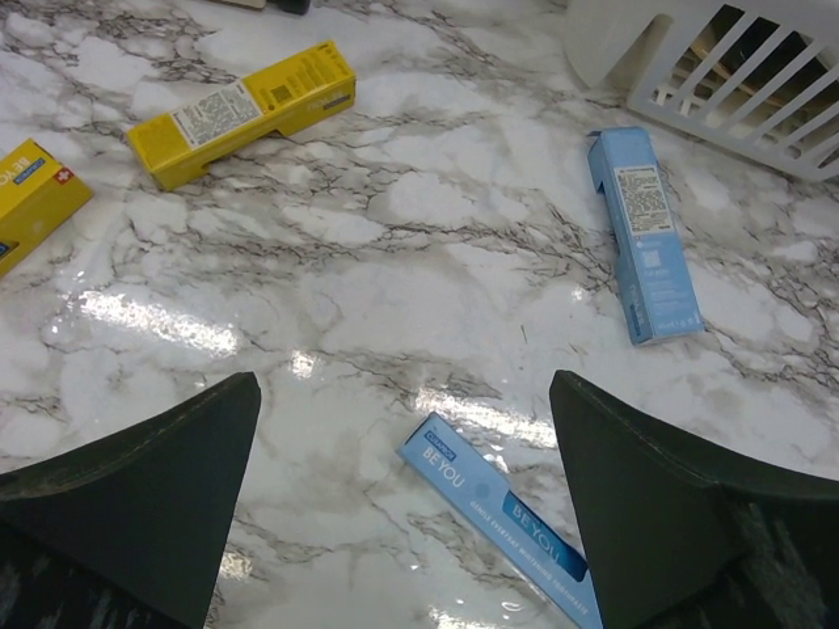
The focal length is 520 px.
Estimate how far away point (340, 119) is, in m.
0.399
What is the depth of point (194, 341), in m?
0.343
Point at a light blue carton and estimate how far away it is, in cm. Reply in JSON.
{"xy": [435, 451], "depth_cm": 30.4}
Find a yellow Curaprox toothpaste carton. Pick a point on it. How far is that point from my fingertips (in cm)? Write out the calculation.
Where the fingertips would meet: pixel (401, 385), depth ~ 14.9 cm
Yellow Curaprox toothpaste carton: pixel (286, 97), depth ~ 35.9 cm
Forward = object depth - fingertip depth = 35.9 - 14.9 = 21.0 cm
Right of the fingertips ~ -9.0 cm
Down from the fingertips ~ -17.4 cm
Distance = sqrt(forward**2 + right**2 + down**2) = sqrt(21.0**2 + (-9.0)**2 + (-17.4)**2) = 28.7 cm
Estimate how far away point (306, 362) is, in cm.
34.7
